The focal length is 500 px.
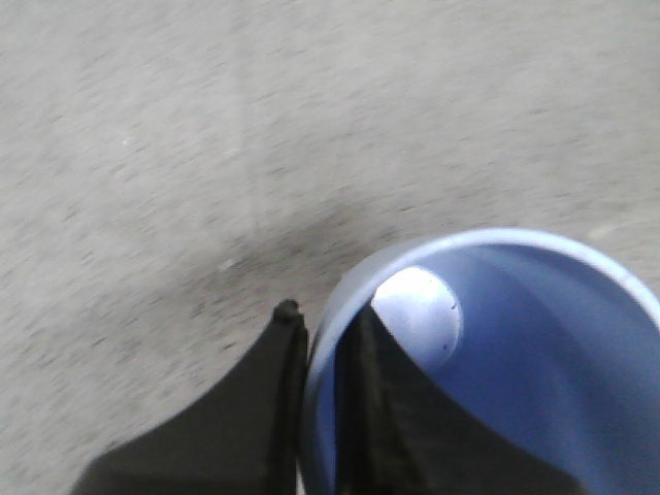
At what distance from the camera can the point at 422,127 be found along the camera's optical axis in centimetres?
28.6

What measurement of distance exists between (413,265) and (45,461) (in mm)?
197

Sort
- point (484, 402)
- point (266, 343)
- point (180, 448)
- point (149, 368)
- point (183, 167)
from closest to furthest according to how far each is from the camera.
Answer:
1. point (180, 448)
2. point (266, 343)
3. point (484, 402)
4. point (149, 368)
5. point (183, 167)

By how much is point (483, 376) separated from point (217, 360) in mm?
135

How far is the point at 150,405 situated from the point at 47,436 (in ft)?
0.16

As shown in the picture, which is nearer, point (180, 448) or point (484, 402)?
point (180, 448)

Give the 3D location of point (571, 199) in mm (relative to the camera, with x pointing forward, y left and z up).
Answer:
(280, -133, 14)

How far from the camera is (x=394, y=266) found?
11.3cm

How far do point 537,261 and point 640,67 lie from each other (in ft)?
0.75

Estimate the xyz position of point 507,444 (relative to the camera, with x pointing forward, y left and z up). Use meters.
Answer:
(0.069, -0.024, -0.030)

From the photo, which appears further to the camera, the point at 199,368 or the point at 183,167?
the point at 183,167

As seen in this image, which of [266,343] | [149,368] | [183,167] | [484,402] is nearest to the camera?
[266,343]

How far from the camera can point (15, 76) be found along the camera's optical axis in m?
0.28

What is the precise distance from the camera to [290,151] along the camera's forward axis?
279 millimetres

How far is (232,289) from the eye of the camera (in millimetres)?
261

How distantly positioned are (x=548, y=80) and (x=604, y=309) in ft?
0.68

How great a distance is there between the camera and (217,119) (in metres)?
0.28

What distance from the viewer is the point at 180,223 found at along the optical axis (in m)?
0.27

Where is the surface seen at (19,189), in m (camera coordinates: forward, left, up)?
(0.268, 0.164, 0.019)

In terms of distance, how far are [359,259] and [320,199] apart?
39mm

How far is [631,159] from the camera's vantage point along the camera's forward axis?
0.29m

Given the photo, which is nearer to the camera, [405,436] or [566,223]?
[405,436]

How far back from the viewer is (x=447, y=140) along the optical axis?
28.5cm
